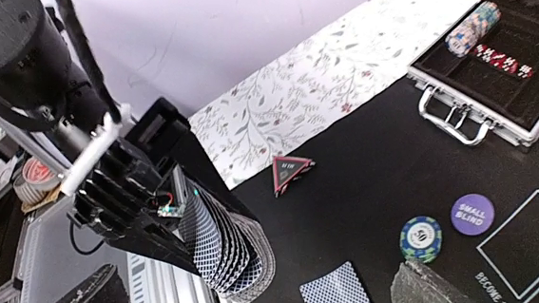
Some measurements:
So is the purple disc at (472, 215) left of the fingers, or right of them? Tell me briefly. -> My answer: right.
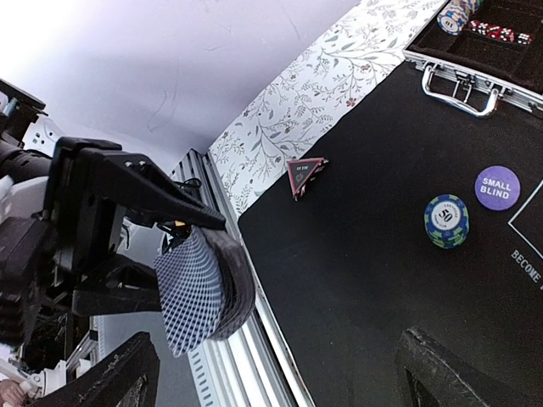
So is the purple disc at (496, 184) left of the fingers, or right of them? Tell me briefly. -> My answer: right.
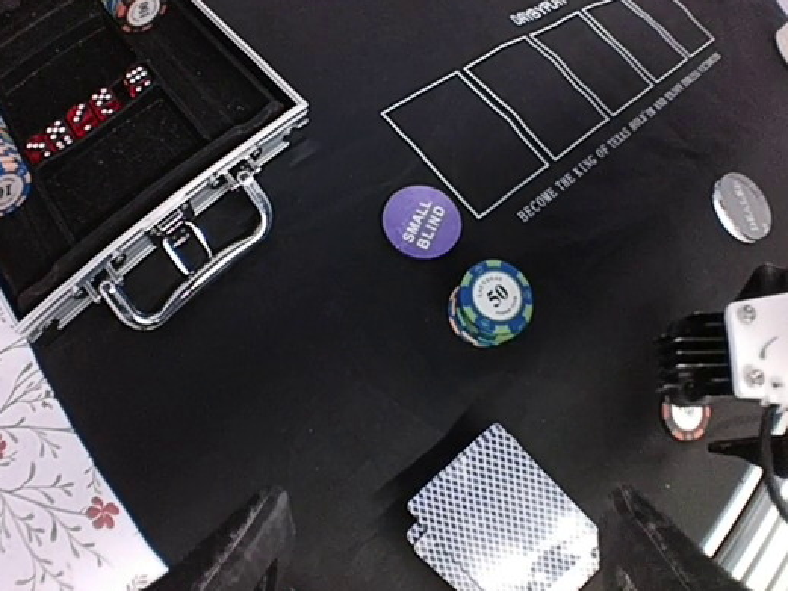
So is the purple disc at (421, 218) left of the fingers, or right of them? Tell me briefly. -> My answer: left.
